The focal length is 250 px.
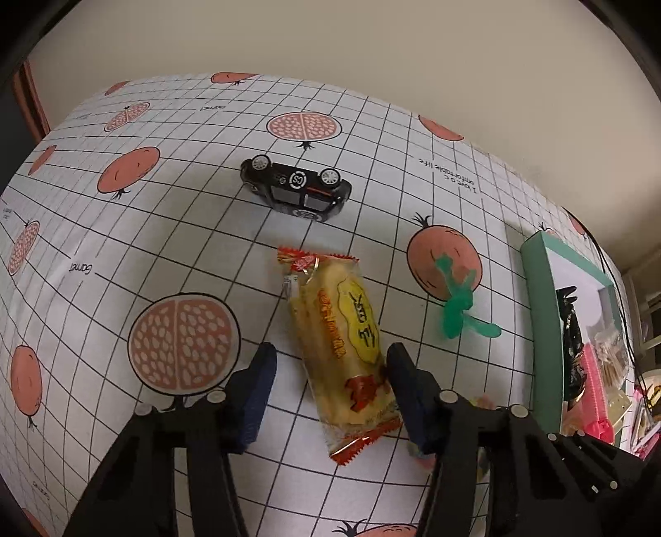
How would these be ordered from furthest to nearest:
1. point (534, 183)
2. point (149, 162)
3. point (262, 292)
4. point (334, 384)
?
point (534, 183), point (149, 162), point (262, 292), point (334, 384)

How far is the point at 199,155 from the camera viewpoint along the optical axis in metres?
0.18

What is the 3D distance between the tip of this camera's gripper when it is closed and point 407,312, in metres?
0.06

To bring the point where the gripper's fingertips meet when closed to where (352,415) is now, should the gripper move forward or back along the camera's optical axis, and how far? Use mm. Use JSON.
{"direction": "back", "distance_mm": 31}

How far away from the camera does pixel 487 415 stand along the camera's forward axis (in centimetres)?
6.6

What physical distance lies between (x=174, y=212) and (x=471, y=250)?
0.750 ft

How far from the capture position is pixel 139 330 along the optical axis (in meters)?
0.12

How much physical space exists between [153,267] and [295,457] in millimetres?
140

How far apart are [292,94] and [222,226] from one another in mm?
206

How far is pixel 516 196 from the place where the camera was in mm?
236

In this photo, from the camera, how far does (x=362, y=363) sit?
0.10 metres

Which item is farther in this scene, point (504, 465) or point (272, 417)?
point (272, 417)

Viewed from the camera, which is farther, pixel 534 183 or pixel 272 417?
pixel 534 183

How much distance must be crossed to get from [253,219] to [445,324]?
0.460ft

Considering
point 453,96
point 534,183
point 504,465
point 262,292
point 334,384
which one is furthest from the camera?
point 534,183

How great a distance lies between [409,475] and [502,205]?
0.866 ft

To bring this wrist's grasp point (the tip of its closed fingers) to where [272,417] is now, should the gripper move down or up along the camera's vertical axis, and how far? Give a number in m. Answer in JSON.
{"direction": "down", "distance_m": 0.033}

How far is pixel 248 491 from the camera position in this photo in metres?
0.10

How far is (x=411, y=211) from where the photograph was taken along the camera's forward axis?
0.18 metres

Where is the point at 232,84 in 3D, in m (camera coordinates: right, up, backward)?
(-0.126, 0.259, -0.236)

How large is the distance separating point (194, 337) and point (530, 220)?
1.129 ft

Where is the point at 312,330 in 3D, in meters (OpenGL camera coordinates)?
(-0.008, -0.020, -0.111)

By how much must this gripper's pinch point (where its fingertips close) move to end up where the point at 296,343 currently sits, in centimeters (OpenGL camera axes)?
(-1.7, 0.3, -0.3)

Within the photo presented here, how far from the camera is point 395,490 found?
106mm

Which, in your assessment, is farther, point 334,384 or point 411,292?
point 411,292

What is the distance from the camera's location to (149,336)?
0.12 m

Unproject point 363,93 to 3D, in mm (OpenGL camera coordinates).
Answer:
(44, 246, -257)
